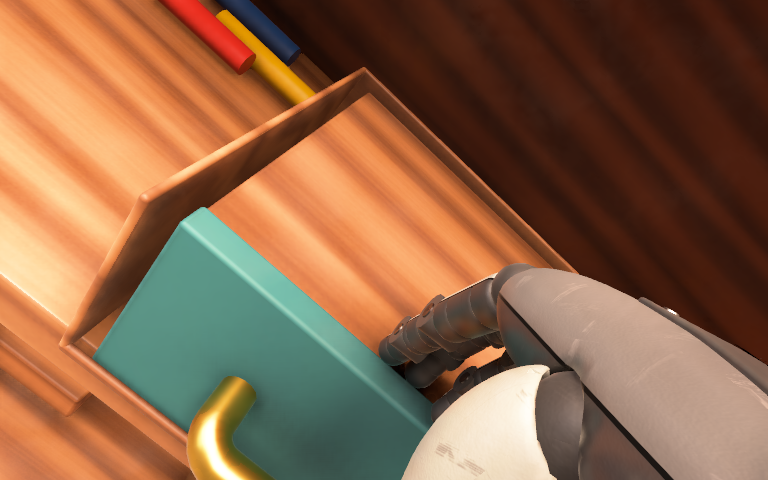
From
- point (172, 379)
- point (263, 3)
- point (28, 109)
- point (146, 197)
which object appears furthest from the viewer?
point (263, 3)

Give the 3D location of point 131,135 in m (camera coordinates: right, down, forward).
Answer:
(-0.163, -0.068, 0.312)

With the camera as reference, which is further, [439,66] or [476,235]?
[439,66]

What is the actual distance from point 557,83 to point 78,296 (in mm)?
443

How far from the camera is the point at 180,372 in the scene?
0.657 feet

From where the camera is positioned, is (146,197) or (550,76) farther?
(550,76)

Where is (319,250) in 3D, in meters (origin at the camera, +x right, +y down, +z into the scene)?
(-0.027, 0.004, 0.199)

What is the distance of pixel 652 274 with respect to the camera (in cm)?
54.6

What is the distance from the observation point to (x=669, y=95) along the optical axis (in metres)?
0.46

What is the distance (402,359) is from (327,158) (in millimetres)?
116

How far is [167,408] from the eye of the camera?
8.54 inches

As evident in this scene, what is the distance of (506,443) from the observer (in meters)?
0.07

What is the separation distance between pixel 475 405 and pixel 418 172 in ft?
0.77

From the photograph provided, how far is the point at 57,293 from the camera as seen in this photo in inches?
8.92

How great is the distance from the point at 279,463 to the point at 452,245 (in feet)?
0.46

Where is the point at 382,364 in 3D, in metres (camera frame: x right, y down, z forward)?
(-0.001, 0.046, 0.179)

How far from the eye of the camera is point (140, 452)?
0.59 metres

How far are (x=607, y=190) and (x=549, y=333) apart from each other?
48.5cm

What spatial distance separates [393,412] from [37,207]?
20.8 centimetres

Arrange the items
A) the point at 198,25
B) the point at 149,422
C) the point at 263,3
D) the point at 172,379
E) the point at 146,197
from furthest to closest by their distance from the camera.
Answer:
the point at 263,3
the point at 198,25
the point at 149,422
the point at 172,379
the point at 146,197

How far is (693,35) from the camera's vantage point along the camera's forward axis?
42.7cm

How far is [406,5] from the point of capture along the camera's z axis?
484 millimetres

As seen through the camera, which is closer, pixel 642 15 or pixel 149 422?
pixel 149 422
